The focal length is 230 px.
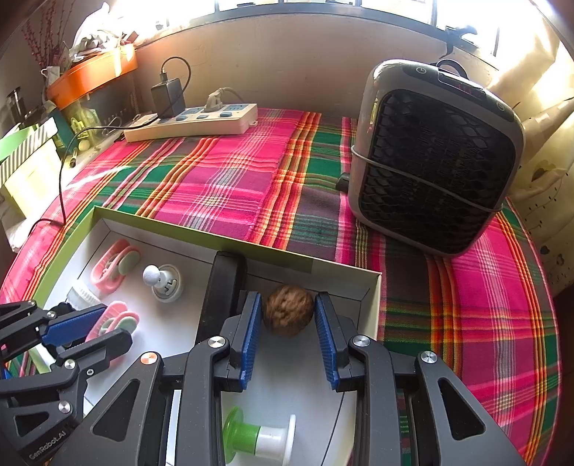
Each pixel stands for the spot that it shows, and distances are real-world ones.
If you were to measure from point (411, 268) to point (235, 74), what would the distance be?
0.459m

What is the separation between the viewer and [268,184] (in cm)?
21.6

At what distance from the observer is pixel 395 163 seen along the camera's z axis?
4.91 inches

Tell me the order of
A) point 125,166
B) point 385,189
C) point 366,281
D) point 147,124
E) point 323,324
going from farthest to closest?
point 147,124, point 125,166, point 385,189, point 366,281, point 323,324

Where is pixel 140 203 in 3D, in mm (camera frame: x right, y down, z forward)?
(-155, -33, 204)

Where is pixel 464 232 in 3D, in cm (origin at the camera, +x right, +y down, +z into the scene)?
(12.3, -0.1, 12.2)

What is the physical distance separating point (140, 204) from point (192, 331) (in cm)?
15.5

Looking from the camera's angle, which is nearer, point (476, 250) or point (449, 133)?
point (449, 133)

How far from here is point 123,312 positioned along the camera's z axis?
0.368 ft

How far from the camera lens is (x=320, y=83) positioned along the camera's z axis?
351 mm

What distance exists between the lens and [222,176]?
0.226 m

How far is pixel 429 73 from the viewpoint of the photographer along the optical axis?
0.083 m

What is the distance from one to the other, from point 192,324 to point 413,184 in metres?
0.165

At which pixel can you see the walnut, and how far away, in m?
(288, 310), 0.107 m

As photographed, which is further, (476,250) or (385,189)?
(476,250)

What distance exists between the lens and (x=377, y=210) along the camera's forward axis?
0.152m

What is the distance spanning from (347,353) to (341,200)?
14.9cm

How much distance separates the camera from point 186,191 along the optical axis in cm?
21.2
